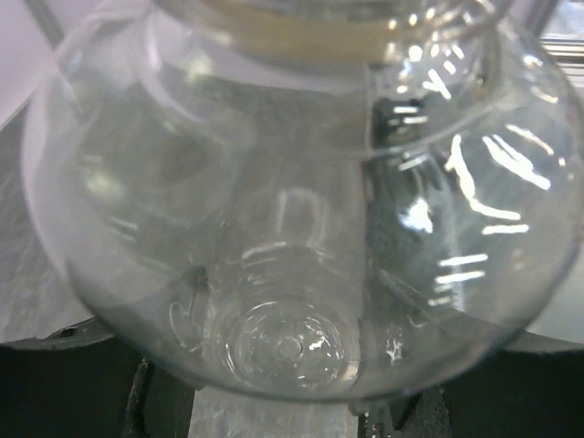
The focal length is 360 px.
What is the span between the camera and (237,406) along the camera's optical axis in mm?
390

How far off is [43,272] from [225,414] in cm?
32.9

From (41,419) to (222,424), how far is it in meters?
0.383

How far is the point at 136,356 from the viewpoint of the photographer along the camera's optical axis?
0.072m

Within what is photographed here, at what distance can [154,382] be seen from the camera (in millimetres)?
82

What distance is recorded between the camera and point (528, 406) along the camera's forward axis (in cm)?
5.2

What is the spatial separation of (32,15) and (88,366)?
1.007 m

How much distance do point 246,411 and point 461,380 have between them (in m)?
0.378

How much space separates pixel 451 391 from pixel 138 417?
2.53 inches

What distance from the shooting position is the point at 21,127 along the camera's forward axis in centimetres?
68.9

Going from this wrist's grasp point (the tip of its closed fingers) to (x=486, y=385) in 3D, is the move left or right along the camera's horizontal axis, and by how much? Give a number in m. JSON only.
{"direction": "right", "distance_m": 0.033}

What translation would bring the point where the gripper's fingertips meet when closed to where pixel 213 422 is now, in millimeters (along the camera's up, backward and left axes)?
(-199, -232, 89)

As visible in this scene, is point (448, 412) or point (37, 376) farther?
point (448, 412)

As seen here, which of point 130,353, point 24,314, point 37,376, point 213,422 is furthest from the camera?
point 24,314

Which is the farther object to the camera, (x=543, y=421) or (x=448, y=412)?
(x=448, y=412)

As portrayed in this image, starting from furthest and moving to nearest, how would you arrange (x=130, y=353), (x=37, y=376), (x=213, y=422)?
(x=213, y=422)
(x=130, y=353)
(x=37, y=376)

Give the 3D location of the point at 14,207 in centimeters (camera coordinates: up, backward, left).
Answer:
(2.1, -56.7, 45.3)

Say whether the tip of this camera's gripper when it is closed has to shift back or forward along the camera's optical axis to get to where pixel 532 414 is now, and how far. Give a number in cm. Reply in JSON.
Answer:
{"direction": "back", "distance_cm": 9.8}

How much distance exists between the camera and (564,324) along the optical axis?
0.434 m

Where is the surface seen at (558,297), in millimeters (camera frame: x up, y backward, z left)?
(-99, -454, -336)

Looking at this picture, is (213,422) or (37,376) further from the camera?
(213,422)

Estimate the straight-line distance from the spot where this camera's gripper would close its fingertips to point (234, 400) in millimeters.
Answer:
311

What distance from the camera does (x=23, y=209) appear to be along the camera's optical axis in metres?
0.564

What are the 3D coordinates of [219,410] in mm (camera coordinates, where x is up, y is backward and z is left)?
(-207, -388, 85)

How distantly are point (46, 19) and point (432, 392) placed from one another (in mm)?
1030

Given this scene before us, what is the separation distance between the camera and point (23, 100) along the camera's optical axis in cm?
75.8

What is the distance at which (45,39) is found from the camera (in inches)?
31.81
